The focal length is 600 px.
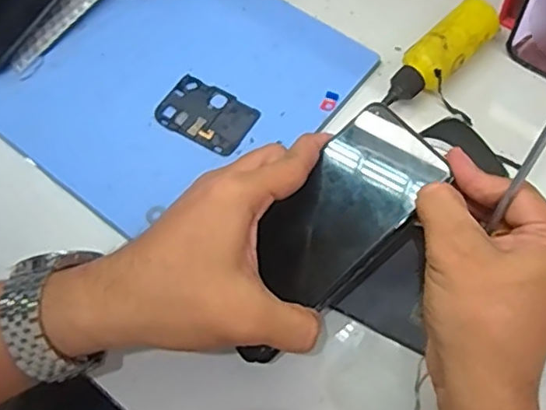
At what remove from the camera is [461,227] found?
28.4 centimetres

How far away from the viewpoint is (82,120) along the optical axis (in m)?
0.45

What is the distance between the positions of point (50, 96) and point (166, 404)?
241mm

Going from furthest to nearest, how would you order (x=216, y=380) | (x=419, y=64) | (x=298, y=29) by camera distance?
(x=298, y=29), (x=419, y=64), (x=216, y=380)

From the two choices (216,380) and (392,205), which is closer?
(392,205)

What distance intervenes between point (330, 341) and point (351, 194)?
0.10 meters

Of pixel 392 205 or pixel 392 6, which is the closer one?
pixel 392 205

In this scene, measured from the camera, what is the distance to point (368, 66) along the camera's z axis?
0.45m

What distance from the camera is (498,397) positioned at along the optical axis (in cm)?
26.5

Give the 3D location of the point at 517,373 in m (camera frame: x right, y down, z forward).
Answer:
(0.111, 0.076, 0.268)

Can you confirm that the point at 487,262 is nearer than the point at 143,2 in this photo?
Yes

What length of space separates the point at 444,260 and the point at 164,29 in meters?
0.31

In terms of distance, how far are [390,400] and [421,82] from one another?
0.718 feet

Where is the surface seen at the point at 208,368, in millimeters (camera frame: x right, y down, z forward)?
(-37, 98, 383)

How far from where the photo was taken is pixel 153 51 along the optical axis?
470mm

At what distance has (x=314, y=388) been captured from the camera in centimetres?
36.7

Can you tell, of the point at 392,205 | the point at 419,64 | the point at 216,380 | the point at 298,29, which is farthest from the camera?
the point at 298,29

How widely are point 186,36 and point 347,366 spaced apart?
27.5 centimetres

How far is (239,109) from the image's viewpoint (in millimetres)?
444

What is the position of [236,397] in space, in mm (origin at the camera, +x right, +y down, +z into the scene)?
(-20, 113, 373)

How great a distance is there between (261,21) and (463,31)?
160mm

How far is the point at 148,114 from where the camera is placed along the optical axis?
44.9 cm

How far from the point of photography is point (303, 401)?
365 millimetres
